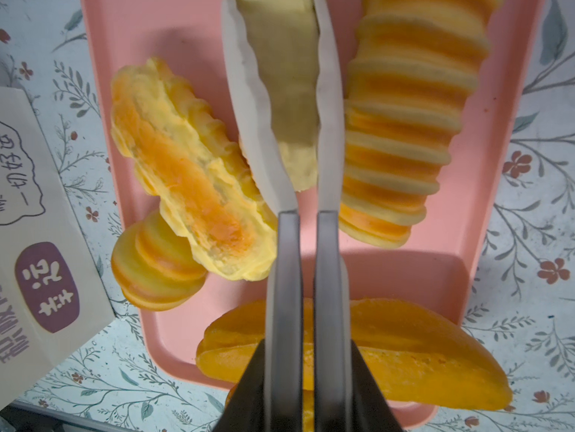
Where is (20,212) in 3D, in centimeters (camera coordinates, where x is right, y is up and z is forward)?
(-21.1, 0.3, 22.0)

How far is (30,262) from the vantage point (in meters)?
0.22

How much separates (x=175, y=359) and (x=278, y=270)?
0.838ft

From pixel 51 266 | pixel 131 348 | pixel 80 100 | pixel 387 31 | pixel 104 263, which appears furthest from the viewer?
pixel 131 348

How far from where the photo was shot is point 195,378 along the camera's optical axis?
262 millimetres

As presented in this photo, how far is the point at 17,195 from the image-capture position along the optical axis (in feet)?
0.72

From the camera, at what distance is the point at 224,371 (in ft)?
0.59

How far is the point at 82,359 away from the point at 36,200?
0.635ft

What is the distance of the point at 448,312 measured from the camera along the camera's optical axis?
0.579 ft

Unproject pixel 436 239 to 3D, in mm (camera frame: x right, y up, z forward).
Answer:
(105, -15, 168)

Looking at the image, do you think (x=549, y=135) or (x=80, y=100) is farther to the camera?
(x=80, y=100)

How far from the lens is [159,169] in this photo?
0.494 ft

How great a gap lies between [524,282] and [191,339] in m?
0.28

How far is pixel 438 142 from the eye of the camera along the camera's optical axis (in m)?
0.12

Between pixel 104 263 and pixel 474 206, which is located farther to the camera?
pixel 104 263

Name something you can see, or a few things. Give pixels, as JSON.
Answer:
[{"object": "pale wedge", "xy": [284, 88]}]

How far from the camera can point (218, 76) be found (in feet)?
0.57
